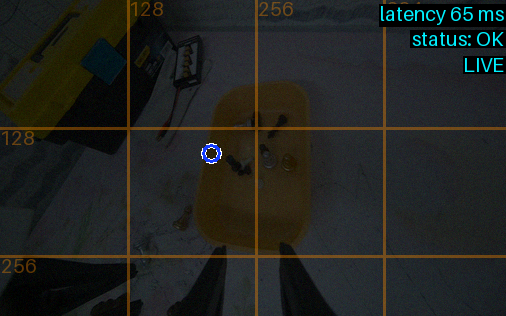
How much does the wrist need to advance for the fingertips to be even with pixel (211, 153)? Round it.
8 inches
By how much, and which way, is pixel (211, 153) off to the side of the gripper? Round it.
3 inches left
